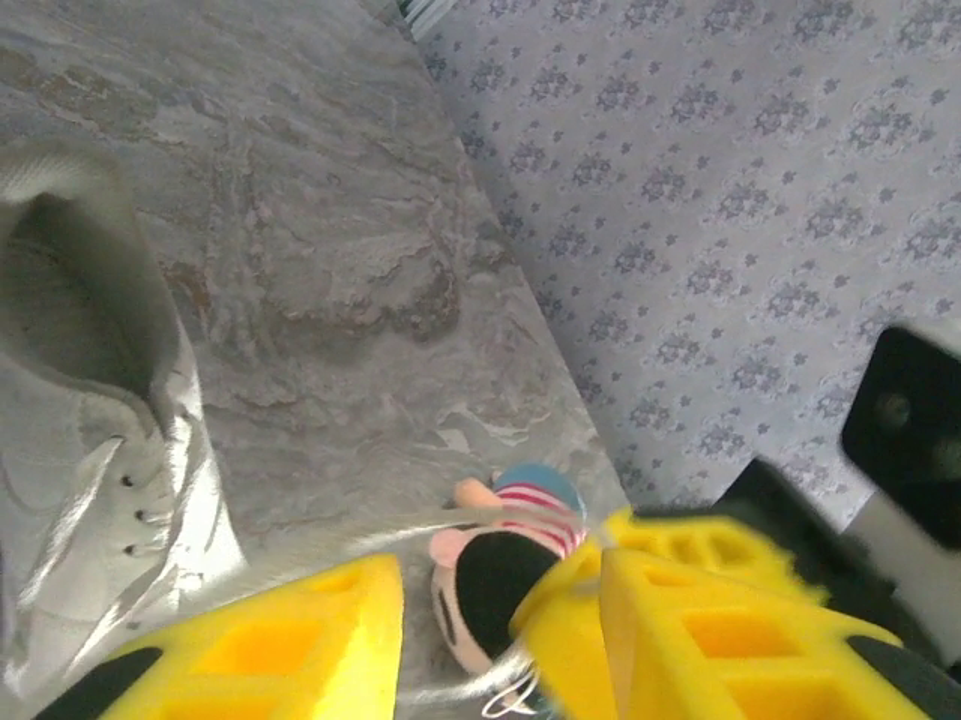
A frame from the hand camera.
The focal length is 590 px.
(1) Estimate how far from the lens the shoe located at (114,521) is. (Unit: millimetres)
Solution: about 196 millimeters
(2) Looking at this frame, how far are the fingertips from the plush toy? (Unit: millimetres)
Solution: about 275 millimeters
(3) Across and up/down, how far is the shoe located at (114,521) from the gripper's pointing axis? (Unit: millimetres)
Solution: 128 millimeters to the left, then 61 millimeters down
